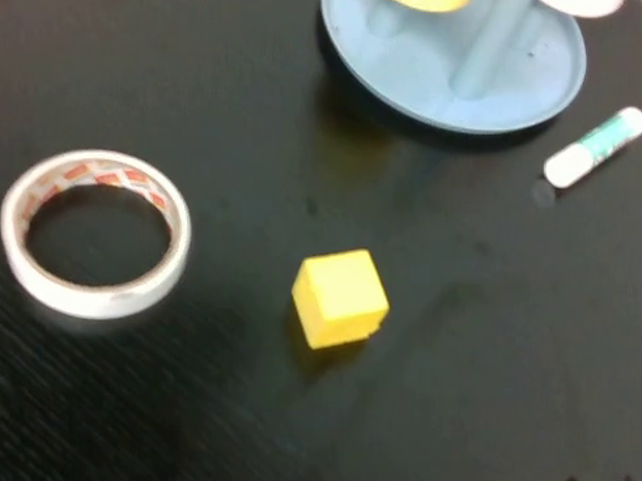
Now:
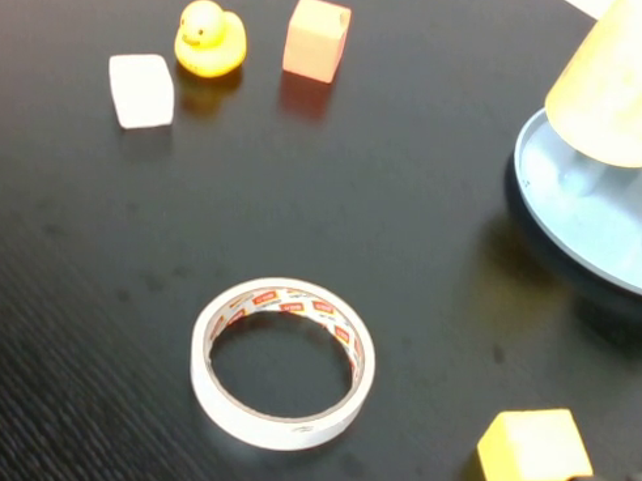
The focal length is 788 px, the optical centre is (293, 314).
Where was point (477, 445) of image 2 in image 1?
[291, 291]
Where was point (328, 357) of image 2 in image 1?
[150, 224]
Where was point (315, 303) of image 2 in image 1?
[128, 173]
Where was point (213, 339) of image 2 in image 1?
[28, 218]
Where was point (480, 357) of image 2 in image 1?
[295, 208]
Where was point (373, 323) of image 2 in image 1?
[187, 187]
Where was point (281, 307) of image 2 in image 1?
[96, 180]
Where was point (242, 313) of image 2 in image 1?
[56, 189]
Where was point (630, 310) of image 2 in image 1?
[436, 147]
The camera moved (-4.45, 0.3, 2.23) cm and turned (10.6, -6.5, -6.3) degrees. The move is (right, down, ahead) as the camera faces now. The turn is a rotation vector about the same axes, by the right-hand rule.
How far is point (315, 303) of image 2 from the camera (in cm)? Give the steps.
Same point in image 1: (128, 173)
Lens distortion: small
Without the rotation = (128, 173) rotated by (-10.6, 6.5, 6.3) degrees = (230, 309)
Shift in x = 230 - 315 = -85 px
Pixels from centre = 230 - 293 = -63 px
Depth = (focal length * move right - pixels from centre * move ahead) / shift = (788 * (-4.45) - (-63) * 2.23) / (-85) = (-3506.6 - (-140.49)) / (-85) = -3366.11 / (-85) = 39.6 cm
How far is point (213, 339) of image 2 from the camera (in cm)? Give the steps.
Same point in image 1: (28, 218)
Lens distortion: small
Without the rotation = (28, 218) rotated by (-10.6, 6.5, 6.3) degrees = (130, 342)
Shift in x = 130 - 213 = -83 px
Pixels from centre = 130 - 293 = -163 px
Depth = (focal length * move right - pixels from centre * move ahead) / shift = (788 * (-4.45) - (-163) * 2.23) / (-83) = (-3506.6 - (-363.49)) / (-83) = -3143.11 / (-83) = 37.9 cm
